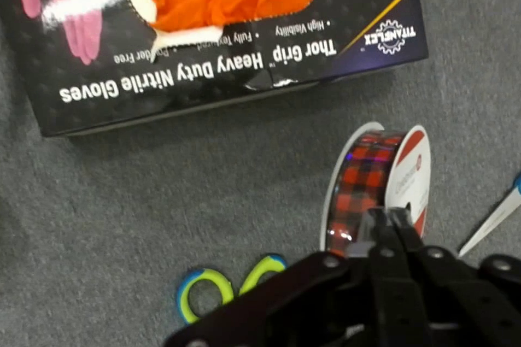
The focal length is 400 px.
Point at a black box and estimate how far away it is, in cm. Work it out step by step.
Location: (98, 90)
Endpoints: (17, 65), (394, 65)
Size in the image = 394 - 17 = 377 px
Physical size ≈ 21.7 cm
Distance = focal length * physical size / size in the image = 400 * 21.7 / 377 = 23.0 cm
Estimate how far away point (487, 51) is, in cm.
34.7
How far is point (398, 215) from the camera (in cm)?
15.9
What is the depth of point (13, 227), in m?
0.273
